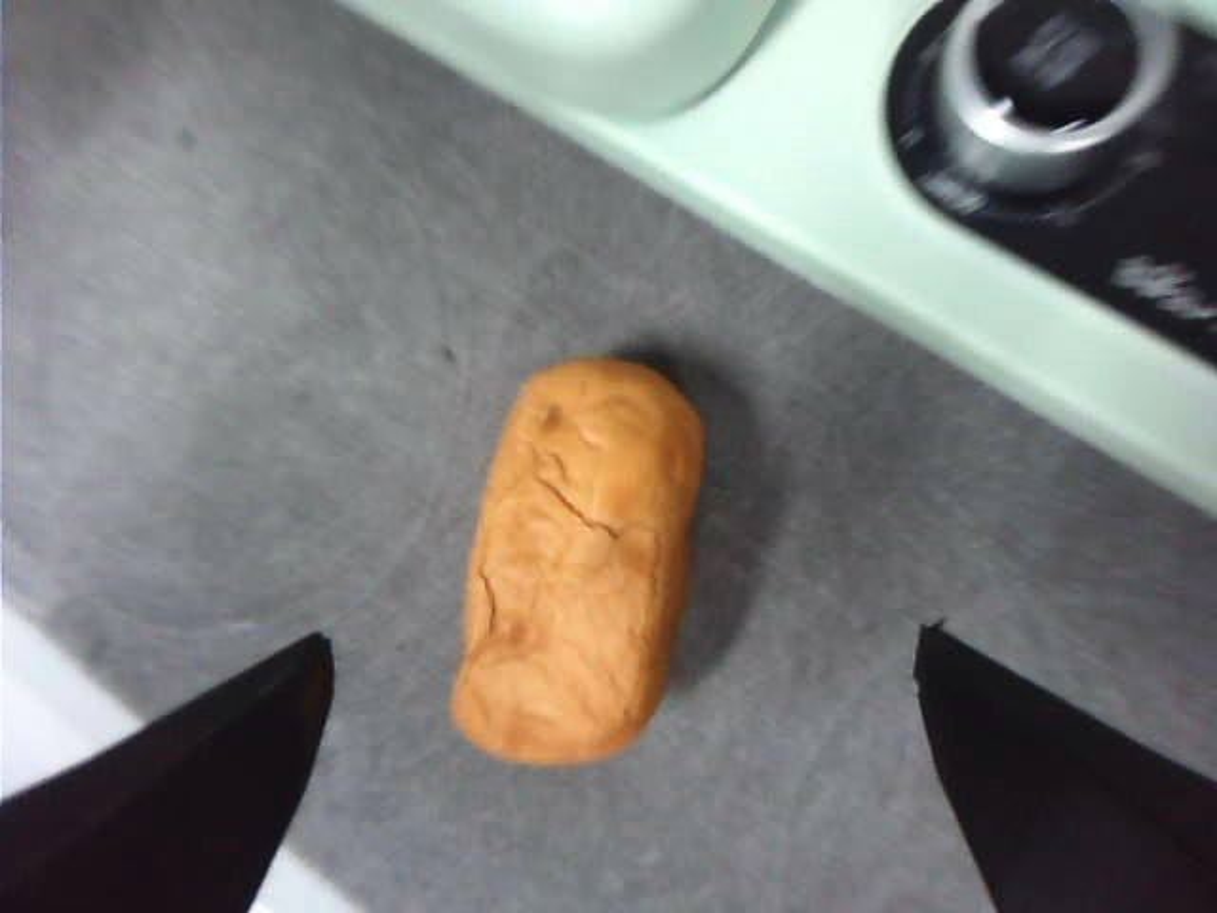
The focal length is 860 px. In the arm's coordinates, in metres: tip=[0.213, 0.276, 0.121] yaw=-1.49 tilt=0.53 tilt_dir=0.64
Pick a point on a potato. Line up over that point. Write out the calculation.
Potato: at (580, 556)
Where the gripper would land: (741, 599)
Gap right in the image ≈ -0.025 m
Gap up in the image ≈ 0.012 m
Image right, in the arm's axes = (cos(yaw), sin(yaw)) = (cos(-1.49), sin(-1.49)) = (0.081, -0.997)
Image up, in the arm's axes = (-sin(yaw), cos(yaw)) = (0.997, 0.081)
Move = gap right × image right + gap up × image up = -0.025 × (0.081, -0.997) + 0.012 × (0.997, 0.081) = (0.010, 0.026) m
Goal = tip + move = (0.213, 0.276) + (0.010, 0.026) = (0.223, 0.302) m
Distance to move = √(0.010² + 0.026²) = 0.028 m
Lined up to begin with (within 0.02 m)? 0.028 ≥ 0.02, so no
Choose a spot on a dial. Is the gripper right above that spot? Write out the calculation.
Dial: at (1041, 77)
Where the gripper would land: (741, 599)
Gap right in the image ≈ 0.059 m
Gap up in the image ≈ 0.090 m
Image right, in the arm's axes = (cos(yaw), sin(yaw)) = (cos(-1.49), sin(-1.49)) = (0.081, -0.997)
Image up, in the arm's axes = (-sin(yaw), cos(yaw)) = (0.997, 0.081)
Move = gap right × image right + gap up × image up = 0.059 × (0.081, -0.997) + 0.090 × (0.997, 0.081) = (0.095, -0.052) m
Goal = tip + move = (0.213, 0.276) + (0.095, -0.052) = (0.308, 0.224) m
Distance to move = √(0.095² + (-0.052)²) = 0.108 m
Lined up (within 0.02 m)? 0.108 ≥ 0.02, so no
